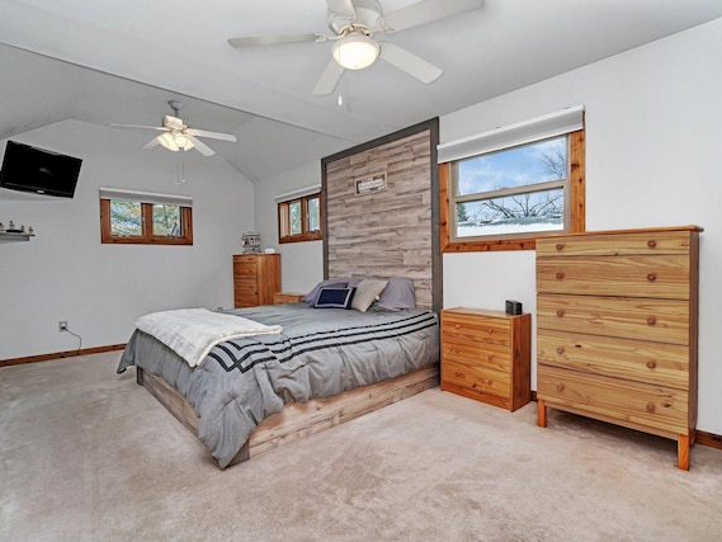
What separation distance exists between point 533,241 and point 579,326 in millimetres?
872

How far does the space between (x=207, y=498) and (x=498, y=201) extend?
293 centimetres

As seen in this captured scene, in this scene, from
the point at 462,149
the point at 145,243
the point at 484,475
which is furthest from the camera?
the point at 145,243

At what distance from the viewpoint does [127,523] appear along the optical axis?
1.67 metres

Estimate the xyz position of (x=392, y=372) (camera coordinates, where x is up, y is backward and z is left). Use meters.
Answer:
(-0.76, -2.91, -0.24)

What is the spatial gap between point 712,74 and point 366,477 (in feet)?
9.76

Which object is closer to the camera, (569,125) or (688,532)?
(688,532)

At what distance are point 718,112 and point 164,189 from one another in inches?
228

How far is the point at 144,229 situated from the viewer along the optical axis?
5.39 metres

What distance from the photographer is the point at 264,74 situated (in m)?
2.76

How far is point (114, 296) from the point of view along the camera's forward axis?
5.04 metres

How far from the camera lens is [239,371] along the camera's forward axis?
2.16 m

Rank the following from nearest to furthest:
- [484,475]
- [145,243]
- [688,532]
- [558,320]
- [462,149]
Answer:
[688,532] → [484,475] → [558,320] → [462,149] → [145,243]

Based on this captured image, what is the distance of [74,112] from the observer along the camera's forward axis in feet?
14.6

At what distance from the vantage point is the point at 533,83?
2.98 metres

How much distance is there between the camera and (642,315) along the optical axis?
2.13 metres

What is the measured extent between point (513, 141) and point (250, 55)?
2.01m

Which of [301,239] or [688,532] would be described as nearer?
[688,532]

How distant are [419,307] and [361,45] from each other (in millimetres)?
2531

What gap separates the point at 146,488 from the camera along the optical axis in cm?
193

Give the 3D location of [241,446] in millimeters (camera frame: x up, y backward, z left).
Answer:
(-934, -2086, 634)

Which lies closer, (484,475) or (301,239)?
(484,475)

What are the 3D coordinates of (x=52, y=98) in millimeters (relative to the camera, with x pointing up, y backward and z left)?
(1638, -3728, 2922)
